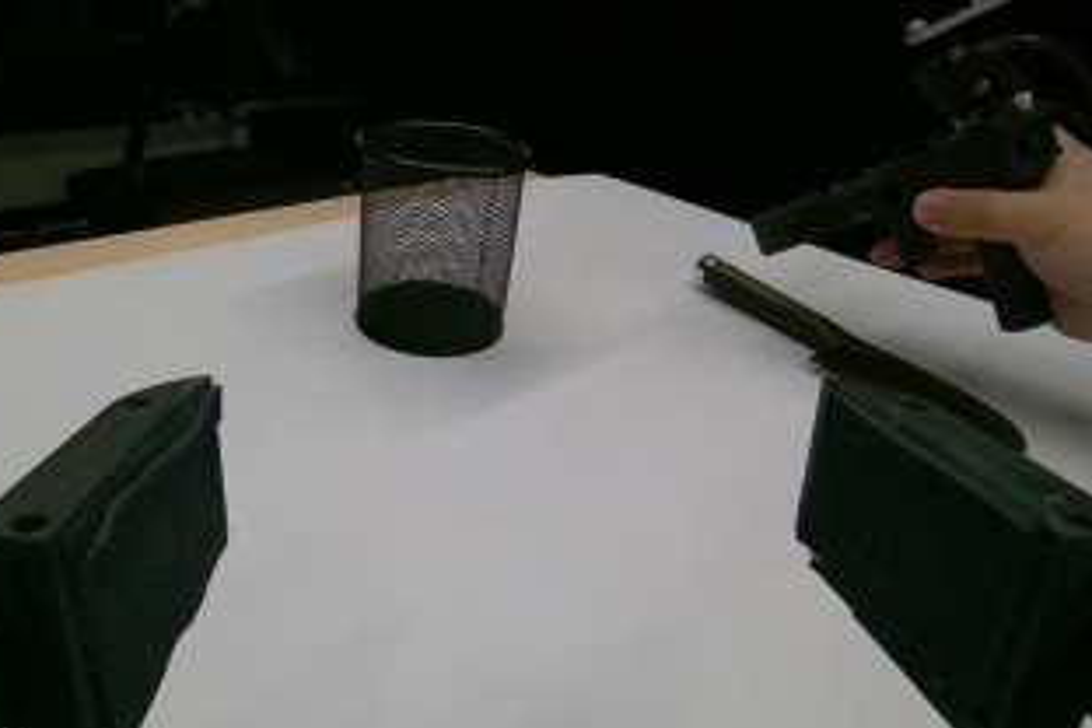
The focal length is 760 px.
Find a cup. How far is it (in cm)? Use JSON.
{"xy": [442, 169], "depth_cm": 34.1}
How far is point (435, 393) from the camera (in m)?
0.37
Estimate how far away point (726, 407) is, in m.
0.38
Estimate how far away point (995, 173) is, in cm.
36.4
